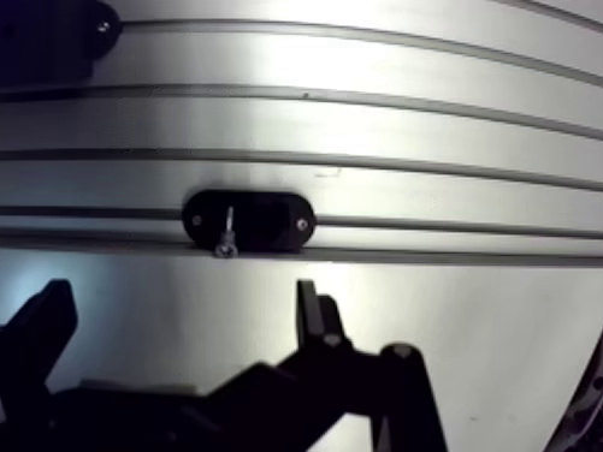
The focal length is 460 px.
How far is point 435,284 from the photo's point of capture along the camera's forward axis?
1.275 ft

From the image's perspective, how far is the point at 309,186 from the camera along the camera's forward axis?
14.25 inches

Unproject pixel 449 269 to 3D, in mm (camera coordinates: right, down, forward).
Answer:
(128, 37, 385)

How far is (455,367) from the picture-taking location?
0.425 meters

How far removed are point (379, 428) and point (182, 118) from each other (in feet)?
0.918

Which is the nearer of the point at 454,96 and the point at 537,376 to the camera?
the point at 454,96

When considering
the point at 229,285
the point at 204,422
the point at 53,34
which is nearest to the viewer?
the point at 204,422

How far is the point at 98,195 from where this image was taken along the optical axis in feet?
1.143

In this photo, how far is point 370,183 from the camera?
36.5 cm

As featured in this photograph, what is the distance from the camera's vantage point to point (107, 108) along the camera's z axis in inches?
12.81

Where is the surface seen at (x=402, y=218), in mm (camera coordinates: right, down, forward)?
(84, -7, 378)

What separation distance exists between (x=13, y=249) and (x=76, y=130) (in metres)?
0.122

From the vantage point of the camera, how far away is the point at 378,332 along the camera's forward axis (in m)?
0.402

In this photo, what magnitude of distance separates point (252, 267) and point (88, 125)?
17.5cm

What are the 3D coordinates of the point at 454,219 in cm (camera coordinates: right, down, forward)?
(13.1, -0.6, 38.1)

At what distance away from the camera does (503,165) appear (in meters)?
0.367

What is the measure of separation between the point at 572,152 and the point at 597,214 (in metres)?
0.077

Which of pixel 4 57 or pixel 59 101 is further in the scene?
pixel 59 101

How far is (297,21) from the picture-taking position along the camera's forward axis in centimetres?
31.4

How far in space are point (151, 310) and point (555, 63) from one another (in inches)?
16.26

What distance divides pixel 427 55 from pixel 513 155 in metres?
0.115

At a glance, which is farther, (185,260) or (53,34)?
(185,260)

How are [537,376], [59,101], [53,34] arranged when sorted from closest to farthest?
[53,34], [59,101], [537,376]
